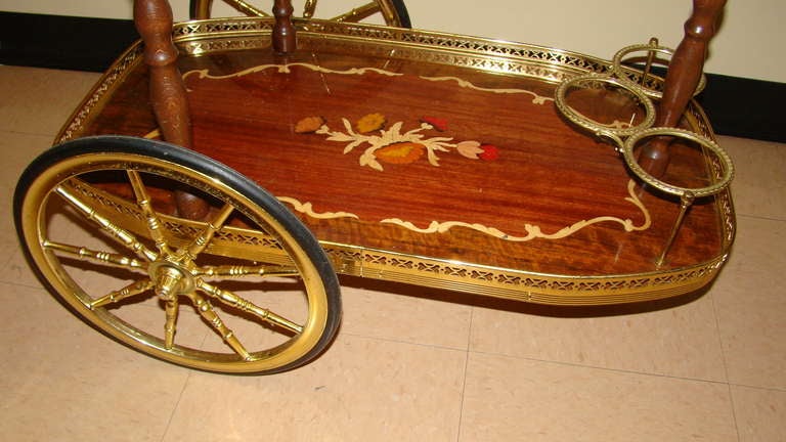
how long is the wooden cart tray at pixel 432,157 actually, not in the image
Measure in millimeters. 629
What is the maximum extent of the cart wheel at pixel 177,259, in millimeters? 324
Along the viewing direction, how far away is the black rubber tire at pixel 207,170, in millimeters? 846
